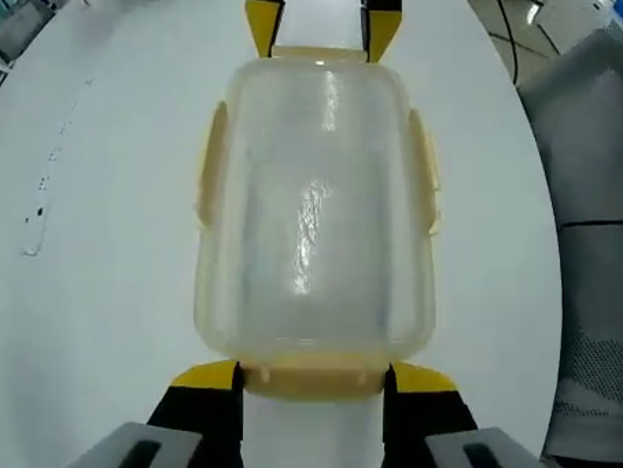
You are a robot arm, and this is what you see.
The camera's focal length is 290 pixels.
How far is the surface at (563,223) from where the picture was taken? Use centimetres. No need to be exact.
23

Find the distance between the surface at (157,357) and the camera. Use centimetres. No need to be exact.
20

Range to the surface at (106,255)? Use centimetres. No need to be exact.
22

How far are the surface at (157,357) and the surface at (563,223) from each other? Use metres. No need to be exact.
0.42

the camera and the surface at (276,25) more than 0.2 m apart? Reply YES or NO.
NO

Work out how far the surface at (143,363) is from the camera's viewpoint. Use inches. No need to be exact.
8

